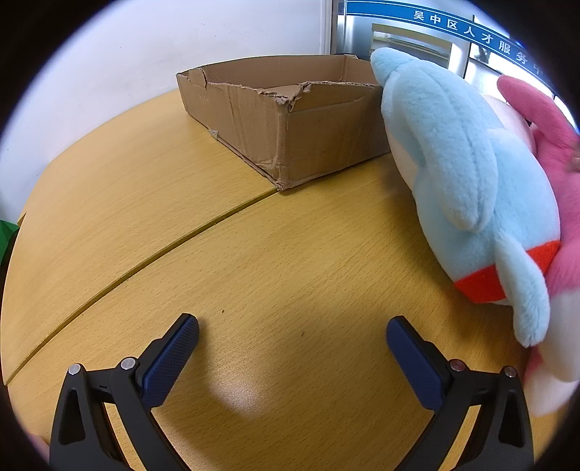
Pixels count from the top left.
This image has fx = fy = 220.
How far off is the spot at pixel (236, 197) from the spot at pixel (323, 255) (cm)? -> about 9.0 centimetres
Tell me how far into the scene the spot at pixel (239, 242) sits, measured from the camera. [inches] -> about 6.5 inches
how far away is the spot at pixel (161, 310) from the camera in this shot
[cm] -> about 12.9 centimetres
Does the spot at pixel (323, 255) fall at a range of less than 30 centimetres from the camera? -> yes
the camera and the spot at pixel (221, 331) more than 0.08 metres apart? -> yes
